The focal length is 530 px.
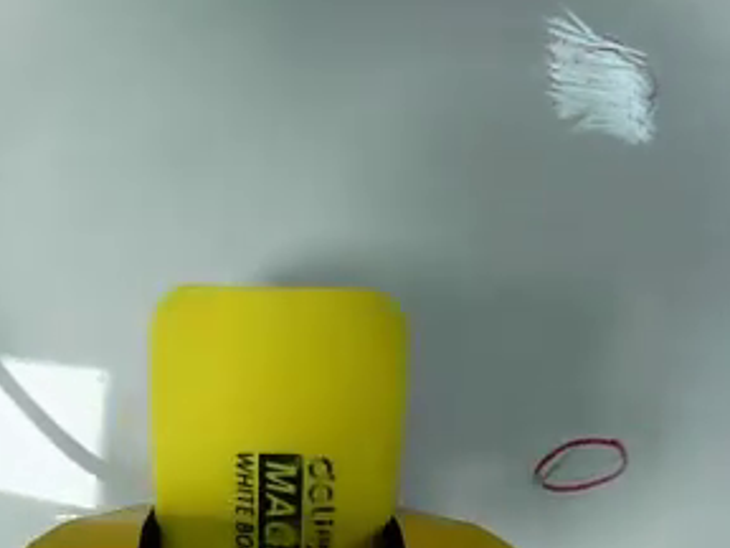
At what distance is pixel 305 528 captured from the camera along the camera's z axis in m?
0.091

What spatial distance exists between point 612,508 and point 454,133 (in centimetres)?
15.4

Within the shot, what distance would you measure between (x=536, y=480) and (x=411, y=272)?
8.7 cm

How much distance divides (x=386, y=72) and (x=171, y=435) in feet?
0.475

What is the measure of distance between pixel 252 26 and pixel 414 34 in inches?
2.37

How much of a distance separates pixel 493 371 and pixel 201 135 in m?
0.125

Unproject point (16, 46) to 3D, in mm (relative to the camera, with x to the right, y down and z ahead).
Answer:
(-128, -89, 157)

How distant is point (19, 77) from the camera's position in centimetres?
15.6

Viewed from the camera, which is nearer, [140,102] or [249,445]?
[249,445]

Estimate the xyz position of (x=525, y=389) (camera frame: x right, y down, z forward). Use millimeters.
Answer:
(57, 39, 177)

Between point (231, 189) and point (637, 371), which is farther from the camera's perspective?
point (637, 371)

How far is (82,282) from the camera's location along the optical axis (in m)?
0.153

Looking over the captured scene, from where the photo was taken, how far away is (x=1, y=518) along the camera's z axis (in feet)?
0.446

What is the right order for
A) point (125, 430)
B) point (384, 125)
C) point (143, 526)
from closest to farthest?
1. point (143, 526)
2. point (125, 430)
3. point (384, 125)

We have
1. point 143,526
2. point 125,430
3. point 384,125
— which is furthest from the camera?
point 384,125

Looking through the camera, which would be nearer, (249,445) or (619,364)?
(249,445)

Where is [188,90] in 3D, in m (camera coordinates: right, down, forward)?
(-0.058, -0.064, 0.168)

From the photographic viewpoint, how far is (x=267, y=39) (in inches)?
6.92

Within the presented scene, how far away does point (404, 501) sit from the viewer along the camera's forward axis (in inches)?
6.47

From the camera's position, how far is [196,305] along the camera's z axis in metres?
0.091

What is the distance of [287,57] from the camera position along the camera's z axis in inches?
6.94

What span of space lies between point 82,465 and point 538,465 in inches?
6.10

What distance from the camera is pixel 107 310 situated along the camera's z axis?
0.504 feet
